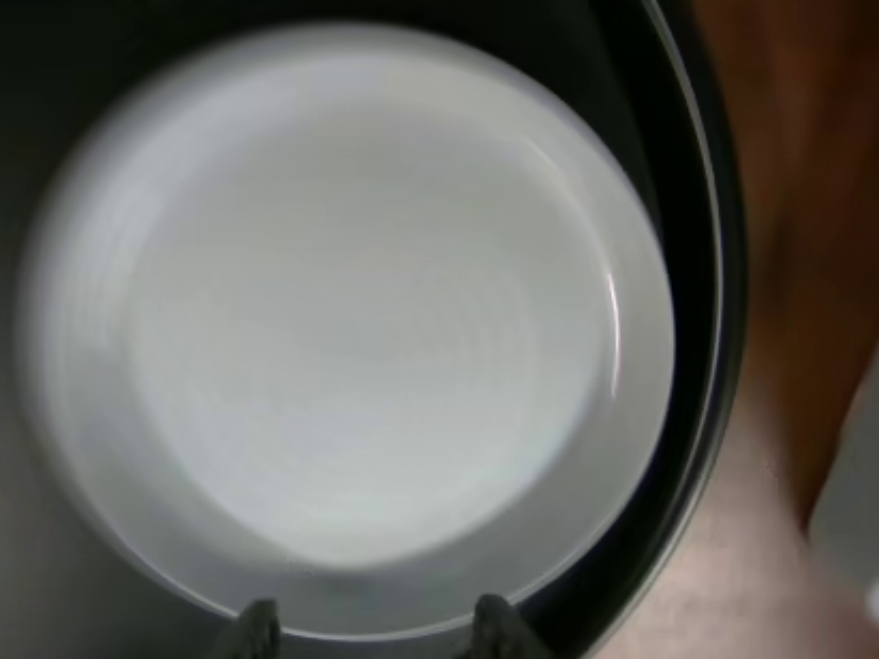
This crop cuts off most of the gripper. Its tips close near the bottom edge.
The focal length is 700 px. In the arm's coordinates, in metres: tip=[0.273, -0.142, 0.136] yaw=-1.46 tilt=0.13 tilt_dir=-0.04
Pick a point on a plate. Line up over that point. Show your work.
Plate: pixel (338, 322)
Spot straight below the gripper: (374, 352)
Offset right in the image ≈ -0.011 m
Offset up in the image ≈ 0.010 m
Image right, in the arm's axes = (cos(yaw), sin(yaw)) = (cos(-1.46), sin(-1.46)) = (0.111, -0.994)
Image up, in the arm's axes = (-sin(yaw), cos(yaw)) = (0.994, 0.111)
Move = offset right × image right + offset up × image up = -0.011 × (0.111, -0.994) + 0.010 × (0.994, 0.111) = (0.009, 0.012) m
Target = tip + move = (0.273, -0.142) + (0.009, 0.012) = (0.282, -0.130) m
Distance to move = √(0.009² + 0.012²) = 0.015 m
Lined up before the move (within 0.02 m)? 0.015 < 0.02, so yes
